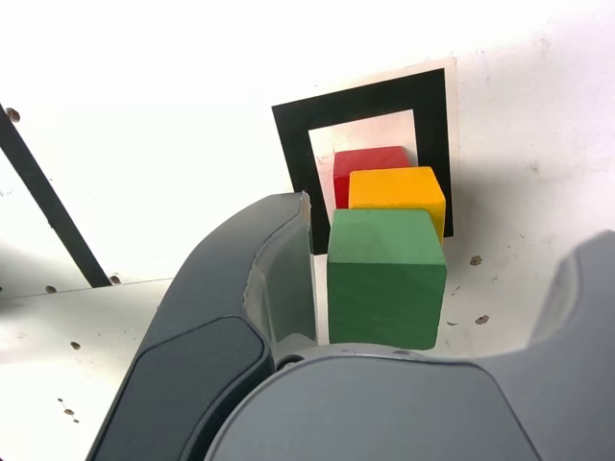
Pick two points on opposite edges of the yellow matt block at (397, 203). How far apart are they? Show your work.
Real size ~ 4.1 cm
Opposite edges: (348, 200), (445, 206)
Size in pixels = sqrt((445 - 348)**2 + (206 - 200)**2) = 97 px
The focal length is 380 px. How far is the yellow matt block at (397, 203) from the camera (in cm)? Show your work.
Distance from the camera = focal length * real size / size in pixels = 380 * 4.1 / 97 = 16.1 cm
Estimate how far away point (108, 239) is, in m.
0.28
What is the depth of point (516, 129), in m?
0.21
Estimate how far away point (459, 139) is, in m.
0.22
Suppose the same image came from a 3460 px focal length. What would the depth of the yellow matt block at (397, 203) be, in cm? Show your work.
Distance from the camera = focal length * real size / size in pixels = 3460 * 4.1 / 97 = 146.2 cm
